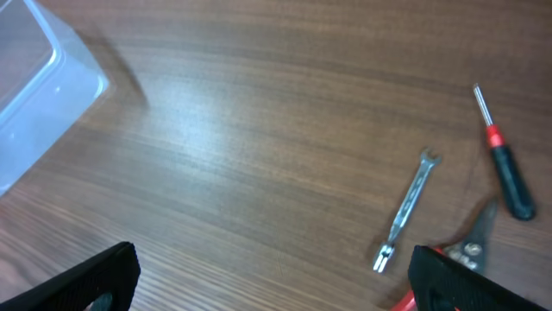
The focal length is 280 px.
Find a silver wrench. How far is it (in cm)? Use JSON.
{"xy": [406, 212], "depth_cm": 30.9}
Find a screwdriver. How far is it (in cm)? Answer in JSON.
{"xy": [506, 173], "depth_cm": 28.1}
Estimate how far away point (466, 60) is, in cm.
32.3
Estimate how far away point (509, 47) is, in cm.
31.4
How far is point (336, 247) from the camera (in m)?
0.323
